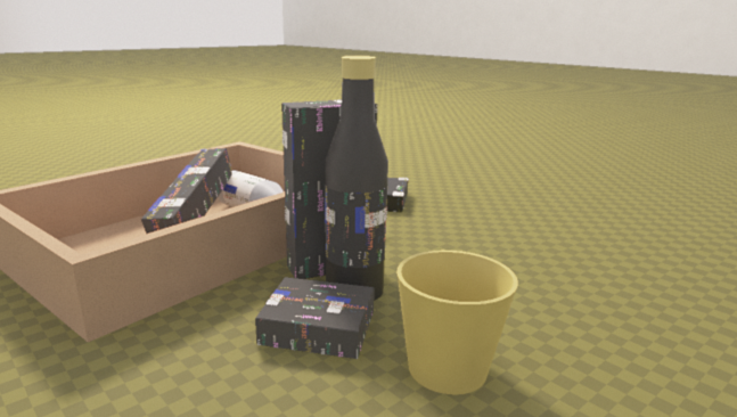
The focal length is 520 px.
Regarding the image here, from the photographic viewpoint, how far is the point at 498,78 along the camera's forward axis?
102.21 inches

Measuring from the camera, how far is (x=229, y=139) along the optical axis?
1206mm

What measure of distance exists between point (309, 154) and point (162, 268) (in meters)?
0.178

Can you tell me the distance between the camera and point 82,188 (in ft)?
2.128

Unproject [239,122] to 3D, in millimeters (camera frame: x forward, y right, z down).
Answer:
(1407, -349, -232)

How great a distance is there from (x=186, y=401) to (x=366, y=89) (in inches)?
11.52

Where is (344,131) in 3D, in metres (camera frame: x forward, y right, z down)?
(0.472, -0.022, -0.069)

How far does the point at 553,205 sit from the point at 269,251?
0.455 metres

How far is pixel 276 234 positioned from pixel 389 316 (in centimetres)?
17.4

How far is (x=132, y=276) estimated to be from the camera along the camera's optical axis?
1.509 ft

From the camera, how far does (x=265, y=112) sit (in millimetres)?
1569

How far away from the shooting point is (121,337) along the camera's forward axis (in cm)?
44.8

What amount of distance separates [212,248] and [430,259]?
0.229 m

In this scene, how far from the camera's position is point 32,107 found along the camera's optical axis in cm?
158.3

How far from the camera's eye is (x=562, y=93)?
206.0 cm

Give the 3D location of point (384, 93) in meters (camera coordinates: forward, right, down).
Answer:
(1.992, 0.058, -0.431)

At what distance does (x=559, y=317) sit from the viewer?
505mm

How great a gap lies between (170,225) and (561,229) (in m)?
0.501
